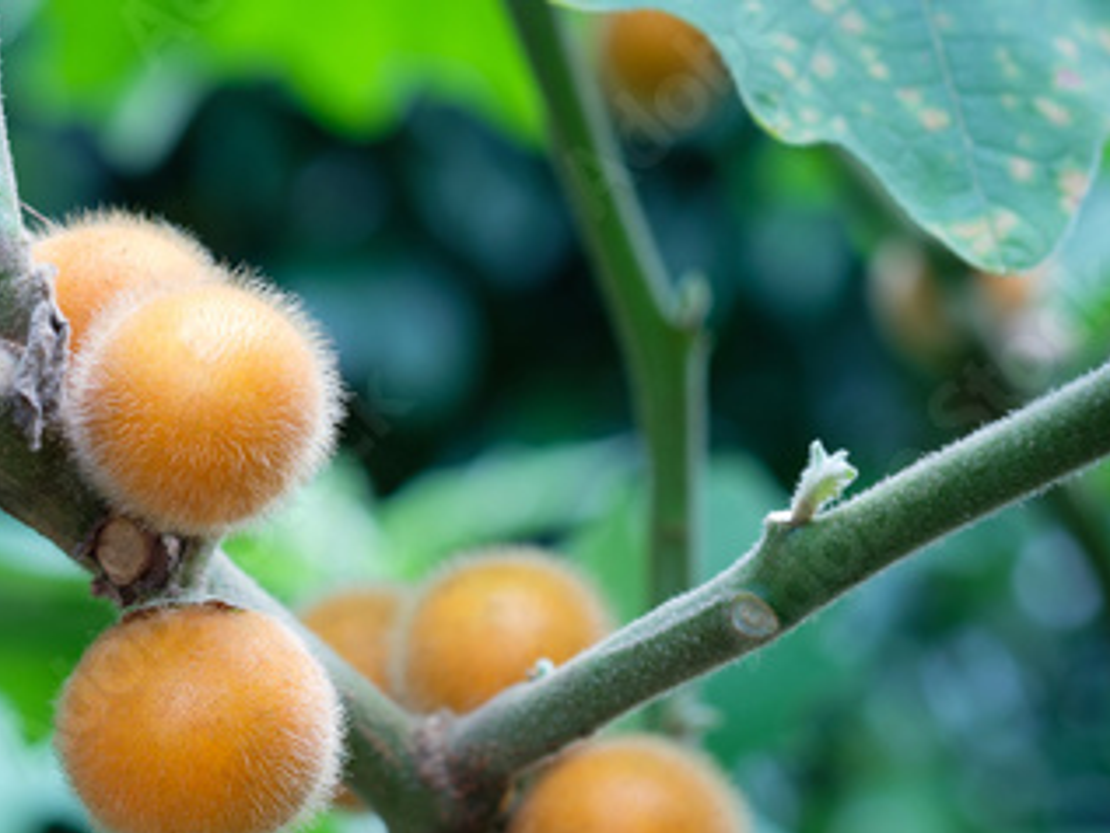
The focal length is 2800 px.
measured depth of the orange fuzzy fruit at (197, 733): 258mm.
